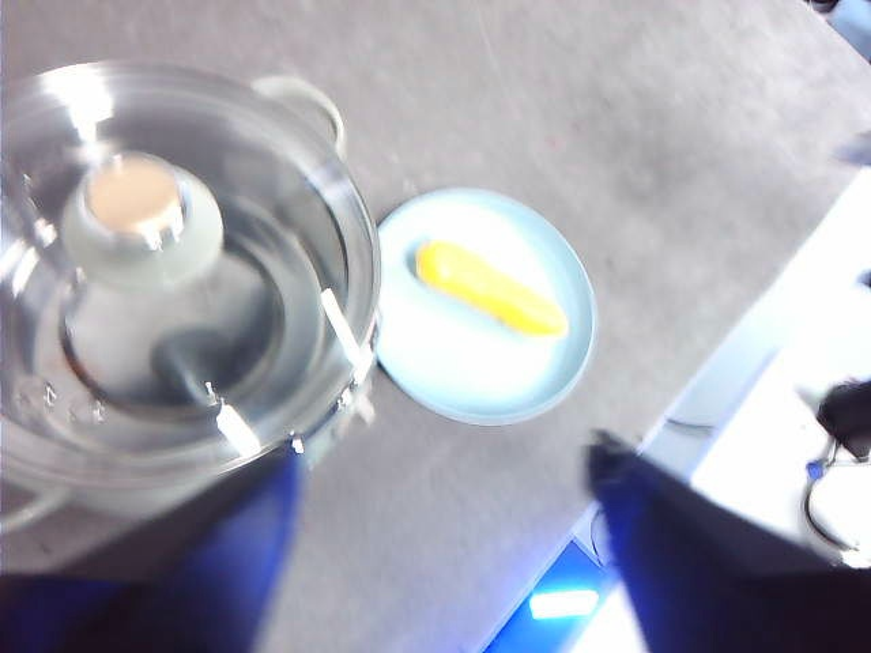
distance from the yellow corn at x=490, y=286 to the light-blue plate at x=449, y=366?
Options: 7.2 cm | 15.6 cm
7.2 cm
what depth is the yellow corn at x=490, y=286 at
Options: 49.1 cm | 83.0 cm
49.1 cm
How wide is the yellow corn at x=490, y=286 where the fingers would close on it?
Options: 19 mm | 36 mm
36 mm
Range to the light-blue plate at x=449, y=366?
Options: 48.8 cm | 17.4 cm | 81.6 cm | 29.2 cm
48.8 cm
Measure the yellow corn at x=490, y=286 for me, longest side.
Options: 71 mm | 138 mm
138 mm
